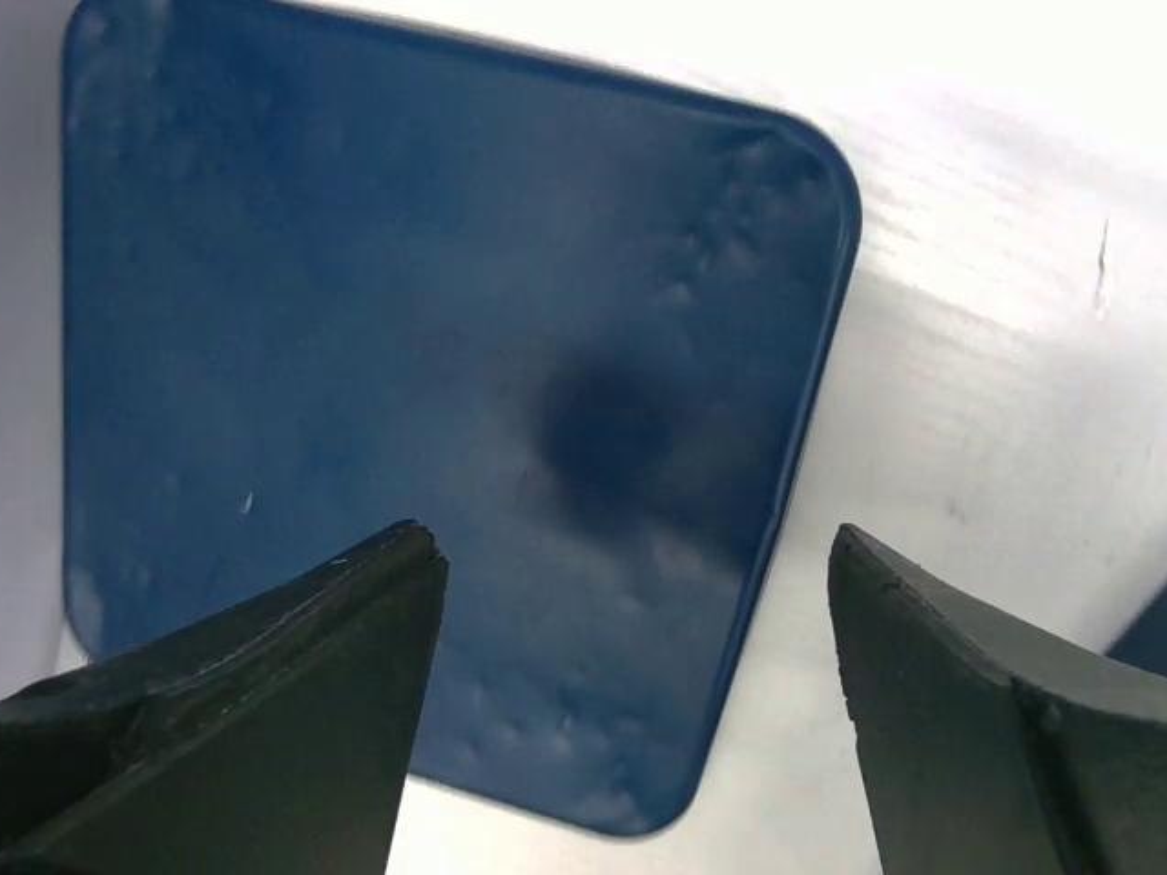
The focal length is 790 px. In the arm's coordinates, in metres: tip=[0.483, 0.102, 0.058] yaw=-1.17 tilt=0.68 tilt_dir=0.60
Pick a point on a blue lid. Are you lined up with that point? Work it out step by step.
Blue lid: at (462, 263)
Going straight down, the gripper lands at: (662, 478)
Offset right in the picture ≈ -0.048 m
Offset up in the picture ≈ 0.050 m
Picture right, in the arm's axes = (cos(yaw), sin(yaw)) = (cos(-1.17), sin(-1.17)) = (0.390, -0.921)
Picture up, in the arm's axes = (-sin(yaw), cos(yaw)) = (0.921, 0.390)
Move = offset right × picture right + offset up × picture up = -0.048 × (0.390, -0.921) + 0.050 × (0.921, 0.390) = (0.027, 0.064) m
Goal = tip + move = (0.483, 0.102) + (0.027, 0.064) = (0.510, 0.166) m
Length of the move = √(0.027² + 0.064²) = 0.069 m
Lined up (within 0.02 m)? 0.069 ≥ 0.02, so no
